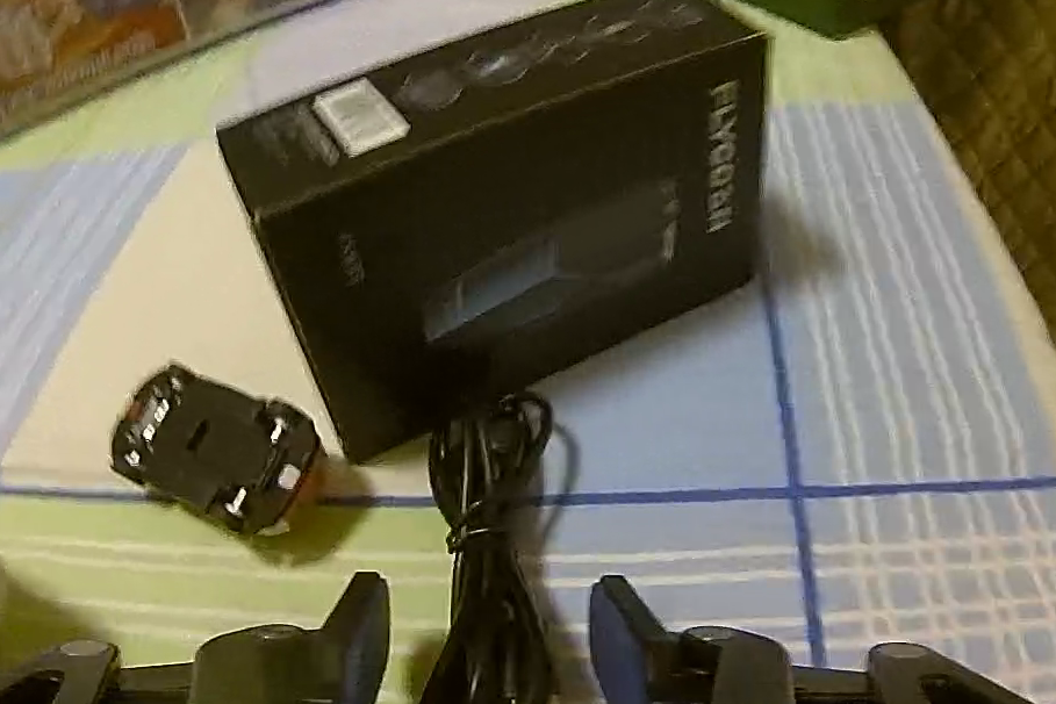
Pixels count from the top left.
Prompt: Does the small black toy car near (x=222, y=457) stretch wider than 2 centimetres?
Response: yep

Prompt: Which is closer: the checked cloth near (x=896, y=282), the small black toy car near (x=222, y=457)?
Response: small black toy car

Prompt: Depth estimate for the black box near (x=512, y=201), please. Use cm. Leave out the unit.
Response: 19

